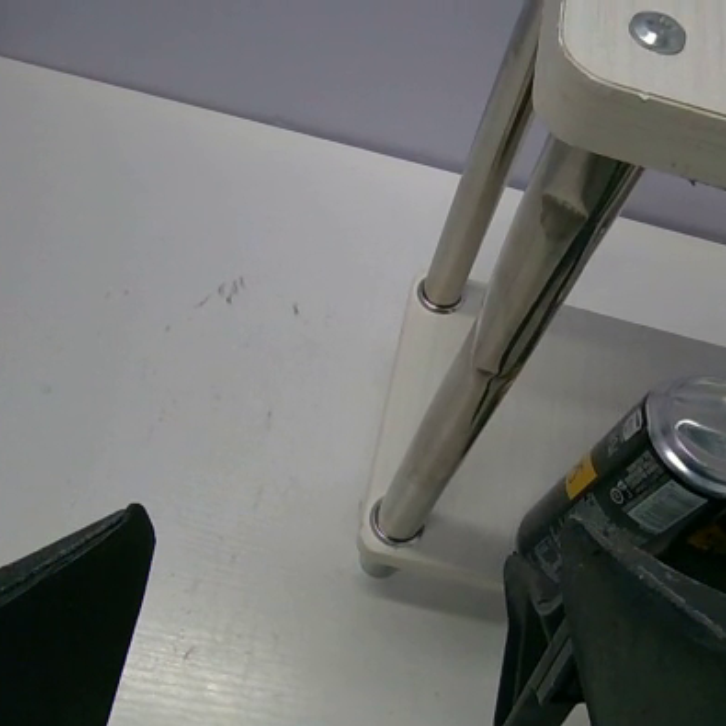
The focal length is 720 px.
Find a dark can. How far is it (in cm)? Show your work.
Location: (691, 451)
Edges: (612, 428), (675, 539)
Size in the image = sqrt((675 - 612)**2 + (539 - 428)**2) = 128 px
Actual size ~ 5.1 cm
Depth = focal length * actual size / size in the image = 720 * 5.1 / 128 = 28.7 cm
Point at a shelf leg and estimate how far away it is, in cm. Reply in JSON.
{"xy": [578, 188], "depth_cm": 16.6}
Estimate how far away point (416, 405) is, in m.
0.42
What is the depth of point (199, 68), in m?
0.56
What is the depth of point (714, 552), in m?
0.30
